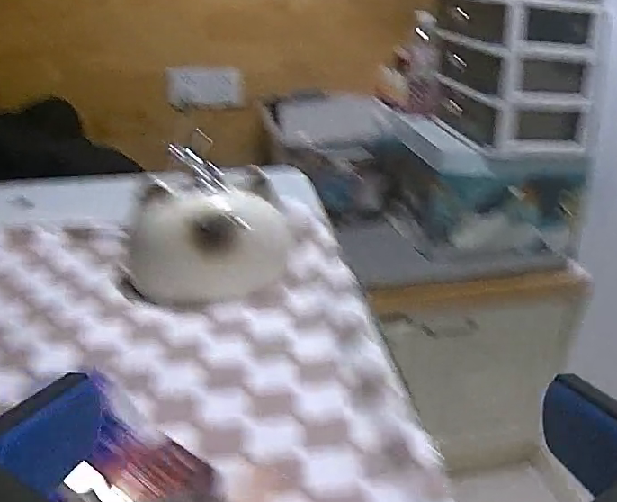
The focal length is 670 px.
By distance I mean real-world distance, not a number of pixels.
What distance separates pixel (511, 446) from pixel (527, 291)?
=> about 0.42 m
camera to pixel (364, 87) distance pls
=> about 1.65 m
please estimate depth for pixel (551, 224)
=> about 1.26 m
